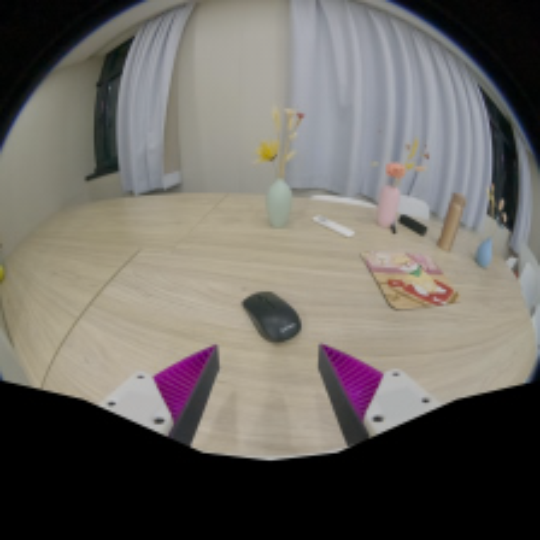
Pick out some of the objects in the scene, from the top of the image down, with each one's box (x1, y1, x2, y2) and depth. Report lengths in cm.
yellow flower: [256, 140, 280, 164]; 46.3 cm
pink flower: [386, 162, 405, 178]; 50.6 cm
light green vase: [265, 178, 292, 229]; 53.4 cm
pink vase: [376, 186, 400, 227]; 58.2 cm
white chair: [398, 195, 429, 219]; 109.8 cm
colorful mouse pad: [362, 251, 458, 311]; 41.0 cm
black computer mouse: [243, 292, 301, 342]; 29.2 cm

